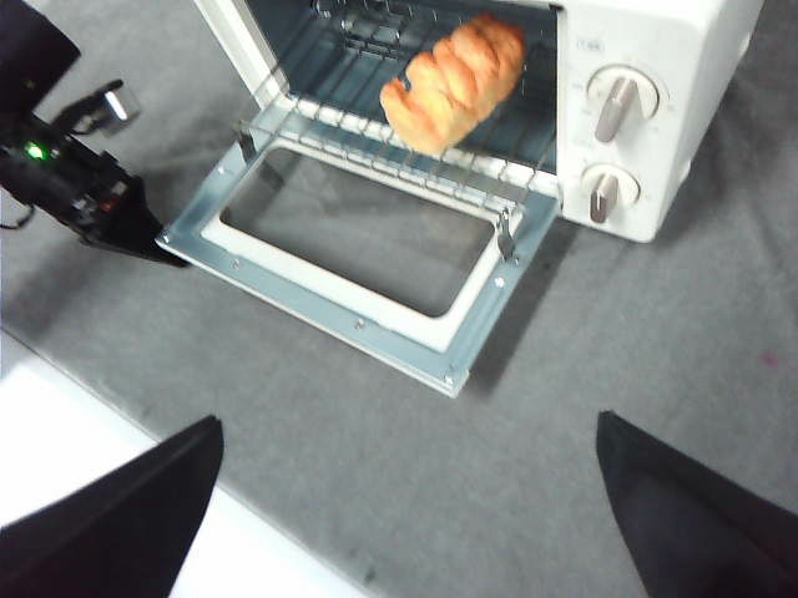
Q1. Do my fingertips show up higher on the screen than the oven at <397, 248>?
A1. no

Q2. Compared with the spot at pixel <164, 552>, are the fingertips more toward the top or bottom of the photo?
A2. top

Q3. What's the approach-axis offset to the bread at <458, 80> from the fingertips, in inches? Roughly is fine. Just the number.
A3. 11

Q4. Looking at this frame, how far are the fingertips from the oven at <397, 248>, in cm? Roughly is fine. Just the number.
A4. 36

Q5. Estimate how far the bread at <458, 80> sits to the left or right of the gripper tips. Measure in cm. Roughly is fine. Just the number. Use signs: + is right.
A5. +3

